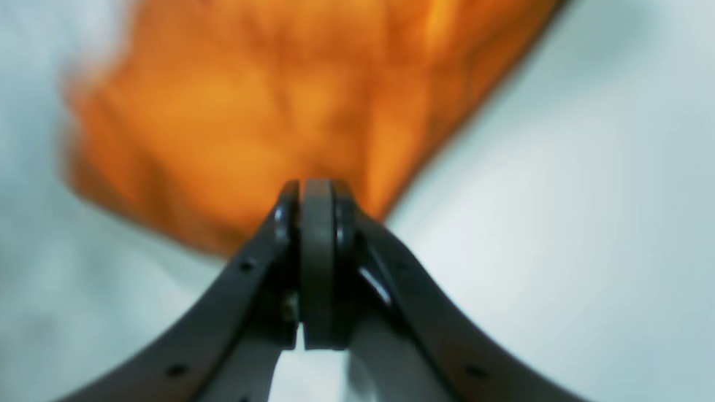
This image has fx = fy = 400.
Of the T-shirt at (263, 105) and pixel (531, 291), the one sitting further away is the T-shirt at (263, 105).
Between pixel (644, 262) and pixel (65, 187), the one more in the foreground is pixel (644, 262).
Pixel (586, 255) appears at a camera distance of 18 centimetres.
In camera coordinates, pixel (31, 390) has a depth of 18 centimetres.
